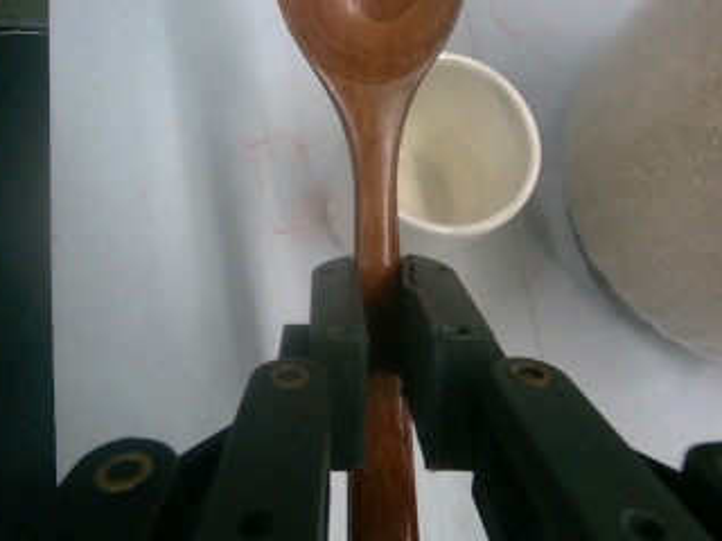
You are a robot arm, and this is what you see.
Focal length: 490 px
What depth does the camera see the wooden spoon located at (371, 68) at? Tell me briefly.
Approximately 9.2cm.
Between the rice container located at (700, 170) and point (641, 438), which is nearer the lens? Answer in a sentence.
Pretty sure it's the rice container located at (700, 170).
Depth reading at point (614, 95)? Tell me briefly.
Somewhere near 18.8cm.
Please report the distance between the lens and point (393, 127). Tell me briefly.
Roughly 9.3cm.
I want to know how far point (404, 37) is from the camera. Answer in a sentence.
The depth is 9.2cm.
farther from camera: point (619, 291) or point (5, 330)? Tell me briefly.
Point (5, 330).
